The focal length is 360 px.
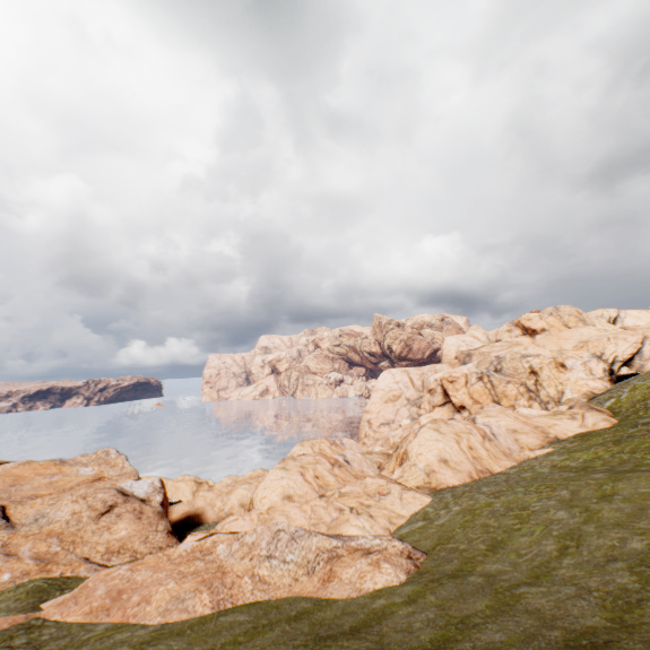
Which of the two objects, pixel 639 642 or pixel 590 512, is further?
pixel 590 512

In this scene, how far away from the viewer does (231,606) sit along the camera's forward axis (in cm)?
1529

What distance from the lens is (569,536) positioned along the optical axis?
1616 cm

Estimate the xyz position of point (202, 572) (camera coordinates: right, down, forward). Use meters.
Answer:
(-6.05, 12.25, 17.46)

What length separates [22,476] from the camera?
130 ft

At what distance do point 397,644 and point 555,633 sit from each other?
3.83m

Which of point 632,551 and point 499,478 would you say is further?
point 499,478

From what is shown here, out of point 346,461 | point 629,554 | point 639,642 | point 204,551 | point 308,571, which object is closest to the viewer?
point 639,642

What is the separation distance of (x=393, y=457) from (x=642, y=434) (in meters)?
22.3

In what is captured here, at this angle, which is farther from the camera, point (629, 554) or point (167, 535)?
point (167, 535)

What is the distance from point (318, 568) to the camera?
662 inches

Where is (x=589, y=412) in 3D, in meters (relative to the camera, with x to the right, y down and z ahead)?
(35.07, 11.73, 49.22)

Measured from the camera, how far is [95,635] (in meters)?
14.2

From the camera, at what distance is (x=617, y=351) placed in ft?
227

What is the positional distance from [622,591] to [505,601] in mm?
3146

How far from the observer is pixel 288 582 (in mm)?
16597

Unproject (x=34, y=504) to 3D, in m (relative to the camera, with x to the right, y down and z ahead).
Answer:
(-25.97, 16.13, 31.17)

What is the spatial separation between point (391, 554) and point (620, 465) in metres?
19.8

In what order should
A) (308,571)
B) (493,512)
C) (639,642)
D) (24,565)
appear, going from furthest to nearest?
(24,565)
(493,512)
(308,571)
(639,642)

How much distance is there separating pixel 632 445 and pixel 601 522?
1970 centimetres

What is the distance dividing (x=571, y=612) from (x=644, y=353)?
7719 centimetres

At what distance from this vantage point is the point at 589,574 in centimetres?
1239

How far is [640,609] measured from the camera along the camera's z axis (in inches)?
370
